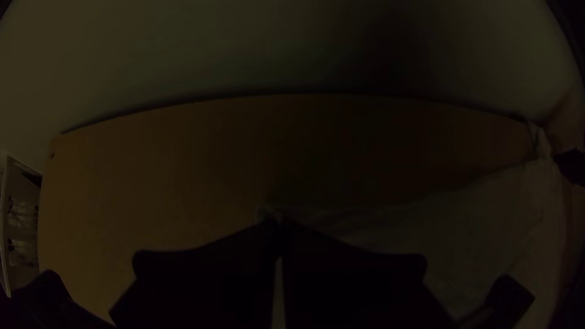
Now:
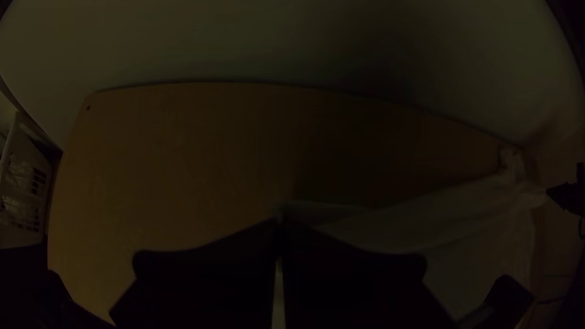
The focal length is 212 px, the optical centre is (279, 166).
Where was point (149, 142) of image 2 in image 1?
[103, 200]
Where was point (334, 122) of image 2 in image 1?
[342, 144]
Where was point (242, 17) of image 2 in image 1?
[174, 8]
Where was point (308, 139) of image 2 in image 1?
[303, 180]
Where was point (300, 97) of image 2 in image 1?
[286, 109]
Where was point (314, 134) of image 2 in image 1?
[311, 170]
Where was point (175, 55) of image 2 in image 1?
[115, 80]
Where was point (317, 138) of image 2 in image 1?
[316, 177]
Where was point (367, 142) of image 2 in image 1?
[395, 170]
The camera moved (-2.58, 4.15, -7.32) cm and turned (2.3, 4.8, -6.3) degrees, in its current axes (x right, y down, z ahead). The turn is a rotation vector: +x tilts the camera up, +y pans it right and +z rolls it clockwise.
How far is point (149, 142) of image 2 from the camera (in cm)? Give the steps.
Match in image 1: (103, 200)
Lens distortion: too large to triangulate
Depth ~ 18.9 cm
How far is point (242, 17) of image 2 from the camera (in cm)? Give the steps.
Match in image 1: (174, 8)
Lens distortion: too large to triangulate
Depth ~ 16.2 cm
